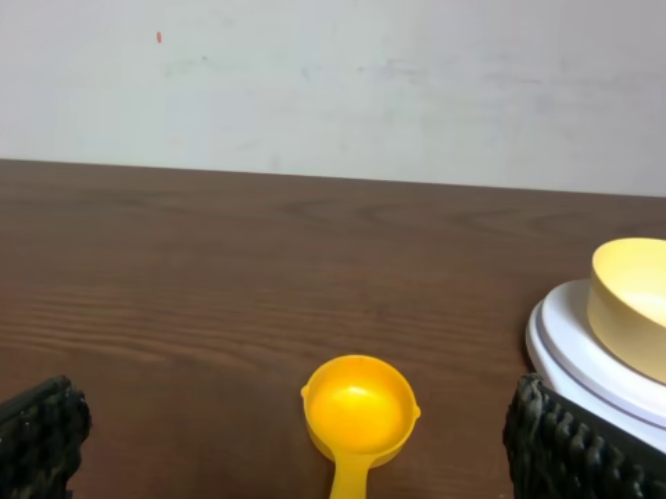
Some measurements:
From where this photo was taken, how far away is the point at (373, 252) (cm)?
46 centimetres
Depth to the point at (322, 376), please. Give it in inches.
11 inches
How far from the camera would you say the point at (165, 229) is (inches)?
18 inches
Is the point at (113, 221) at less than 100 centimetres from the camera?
yes
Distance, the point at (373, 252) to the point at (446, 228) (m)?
0.11 metres
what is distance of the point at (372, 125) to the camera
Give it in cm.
58 centimetres
